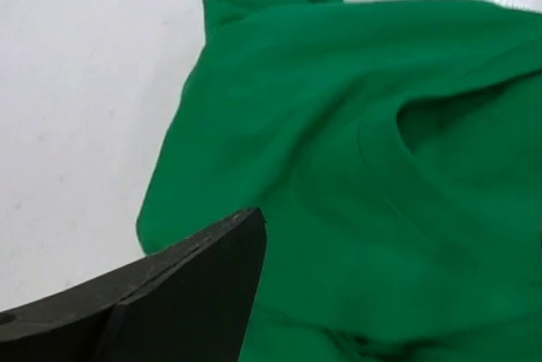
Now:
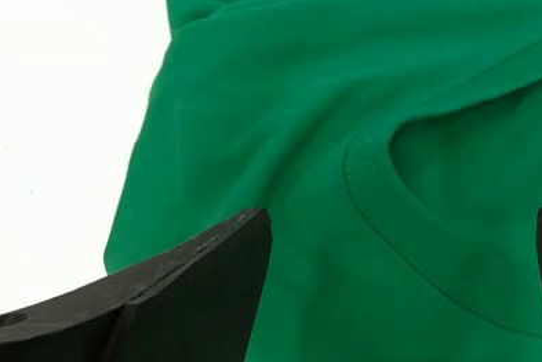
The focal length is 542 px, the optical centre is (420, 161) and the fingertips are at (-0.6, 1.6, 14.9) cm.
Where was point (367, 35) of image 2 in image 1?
[376, 39]
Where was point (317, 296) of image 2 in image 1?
[329, 247]
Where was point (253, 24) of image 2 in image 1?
[279, 28]
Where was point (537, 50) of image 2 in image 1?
[517, 53]
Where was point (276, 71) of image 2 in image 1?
[298, 66]
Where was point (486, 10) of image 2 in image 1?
[475, 21]
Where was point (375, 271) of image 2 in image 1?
[381, 227]
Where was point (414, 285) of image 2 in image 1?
[414, 239]
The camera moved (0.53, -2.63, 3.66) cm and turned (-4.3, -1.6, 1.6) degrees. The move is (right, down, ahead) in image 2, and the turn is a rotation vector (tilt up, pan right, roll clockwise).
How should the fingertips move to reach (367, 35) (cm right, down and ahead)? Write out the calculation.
Same point in image 1: (376, 39)
Lens distortion: small
With the camera's turn undone = (376, 39) rotated by (4.3, 1.6, -1.6) degrees = (386, -3)
Parallax in y = -3 − 35 = -38 px
Pixels from centre = -3 − 161 = -164 px
Depth = (focal length × move down − pixels from centre × move ahead) ÷ parallax = (542 × (-2.63) − (-164) × 3.66) ÷ (-38) = (-1425.46 − (-600.24)) ÷ (-38) = -825.22 ÷ (-38) = 21.7 cm
Right of the camera = (x − centre x) × depth ÷ focal length = (367 − 420) × 21.7 ÷ 542 = -2.1 cm
Down from the camera = (y − centre y) × depth ÷ focal length = (35 − 161) × 21.7 ÷ 542 = -5.0 cm
From the fingertips = (right, down, depth) − fingertips = (-2.1, -5.0, 21.7) − (-0.6, 1.6, 14.9) = (-1.5, -6.6, 6.8) cm
If I closed now, would that point be between the fingertips? no
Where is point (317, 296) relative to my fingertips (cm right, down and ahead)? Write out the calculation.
Same point in image 1: (329, 247)
Lens distortion: small
With the camera's turn undone = (329, 247) rotated by (4.3, 1.6, -1.6) degrees = (347, 208)
Parallax in y = 208 − 296 = -88 px
Pixels from centre = 208 − 161 = 47 px
Depth = (focal length × move down − pixels from centre × move ahead) ÷ parallax = (542 × (-2.63) − 47 × 3.66) ÷ (-88) = (-1425.46 − 172.02) ÷ (-88) = -1597.48 ÷ (-88) = 18.2 cm
Right of the camera = (x − centre x) × depth ÷ focal length = (317 − 420) × 18.2 ÷ 542 = -3.5 cm
Down from the camera = (y − centre y) × depth ÷ focal length = (296 − 161) × 18.2 ÷ 542 = 4.5 cm
From the fingertips = (right, down, depth) − fingertips = (-3.5, 4.5, 18.2) − (-0.6, 1.6, 14.9) = (-2.9, 2.9, 3.3) cm
If I closed now, would that point be between the fingertips? no
